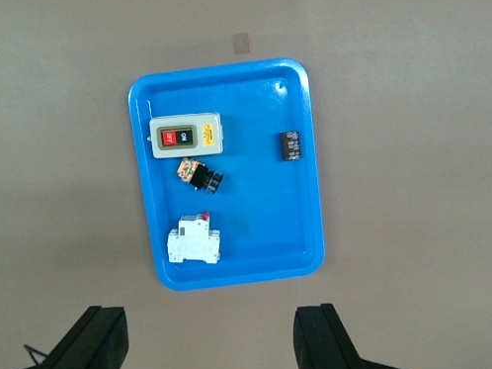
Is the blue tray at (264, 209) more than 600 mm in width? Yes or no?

No

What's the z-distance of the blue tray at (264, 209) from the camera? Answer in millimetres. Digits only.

613

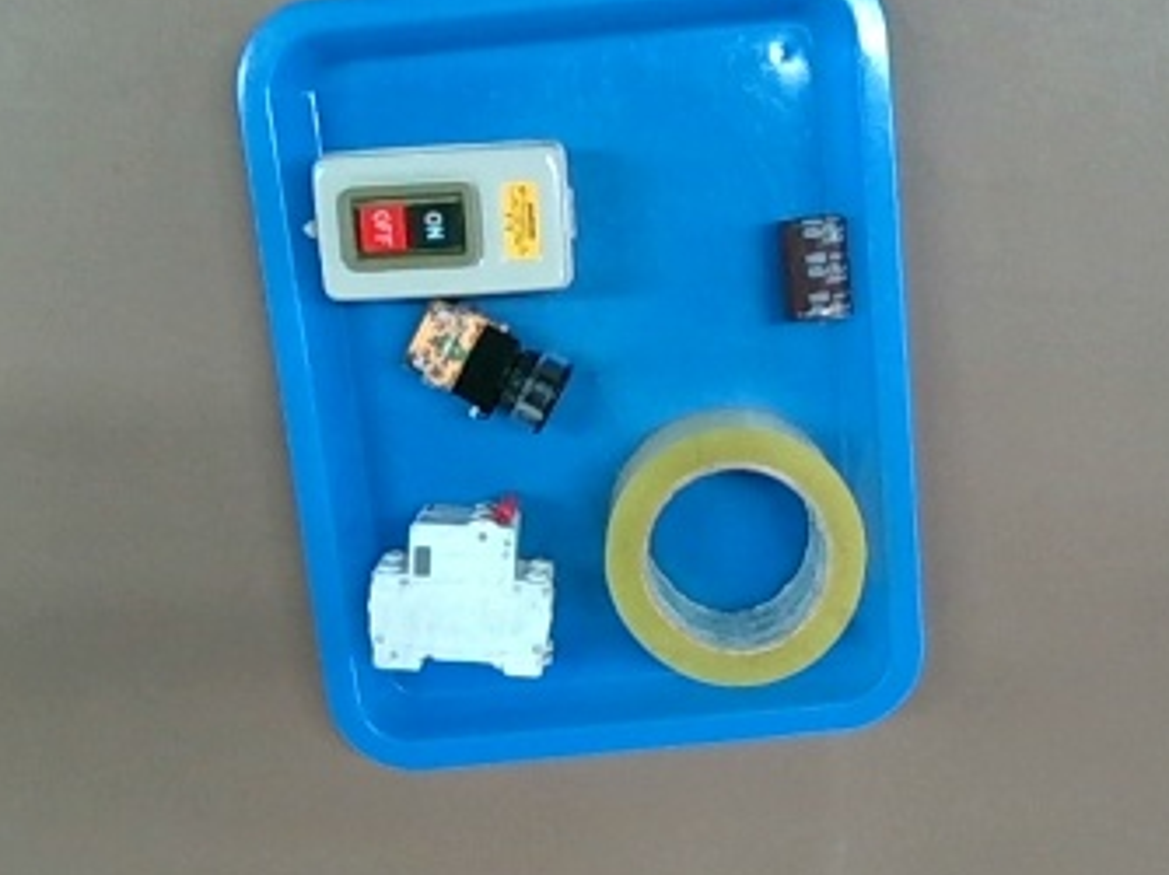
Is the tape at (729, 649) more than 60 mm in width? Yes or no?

Yes

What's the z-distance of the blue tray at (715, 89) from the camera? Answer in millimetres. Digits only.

573

